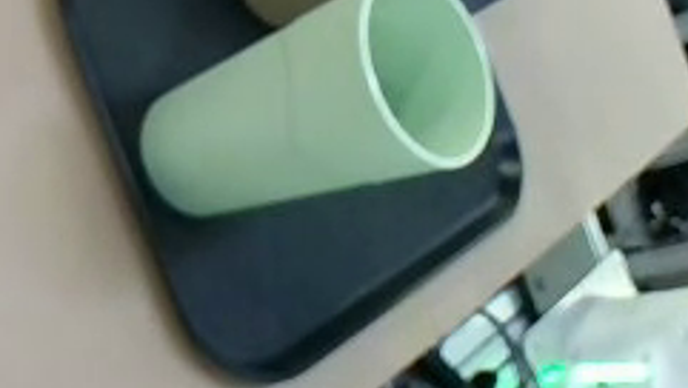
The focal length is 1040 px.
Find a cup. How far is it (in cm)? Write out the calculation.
Position in the image: (329, 132)
Opposite edges: (274, 35), (359, 183)
Apparent span = sqrt((359 - 274)**2 + (183 - 35)**2) = 171 px
Actual span ~ 7.2 cm
Depth = focal length * actual span / apparent span = 1040 * 7.2 / 171 = 43.8 cm
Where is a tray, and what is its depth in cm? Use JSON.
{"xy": [272, 286], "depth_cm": 54.8}
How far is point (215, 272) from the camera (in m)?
0.52
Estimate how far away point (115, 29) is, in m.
0.51
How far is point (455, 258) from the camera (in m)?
0.66
